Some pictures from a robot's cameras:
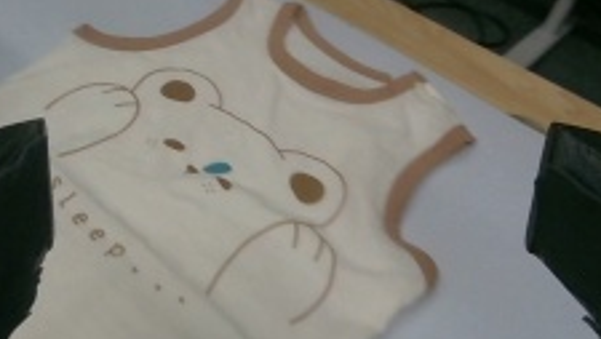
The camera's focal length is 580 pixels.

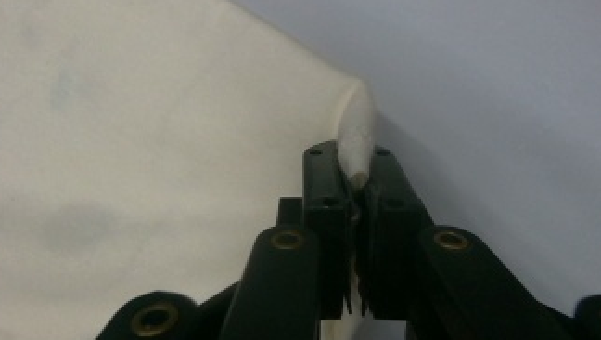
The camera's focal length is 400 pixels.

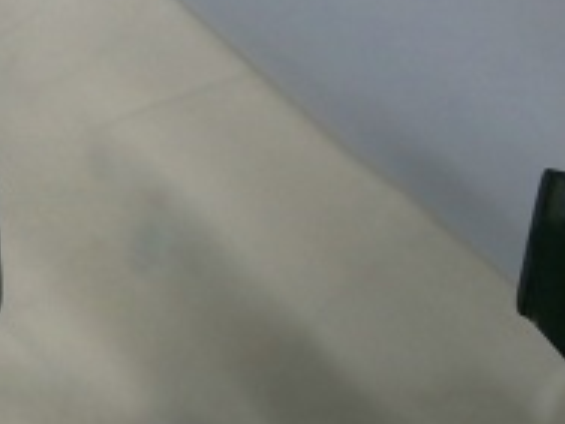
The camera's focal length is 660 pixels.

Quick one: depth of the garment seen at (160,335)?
around 175 mm
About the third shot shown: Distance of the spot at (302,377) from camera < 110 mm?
nope
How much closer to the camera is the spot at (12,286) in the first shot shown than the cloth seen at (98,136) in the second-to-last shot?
79 mm
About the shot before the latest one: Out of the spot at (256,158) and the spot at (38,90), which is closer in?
the spot at (256,158)
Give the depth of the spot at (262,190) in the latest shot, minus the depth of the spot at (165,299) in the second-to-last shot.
131 mm
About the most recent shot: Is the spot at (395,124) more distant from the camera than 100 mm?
yep
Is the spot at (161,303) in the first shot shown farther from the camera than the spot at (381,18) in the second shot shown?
yep
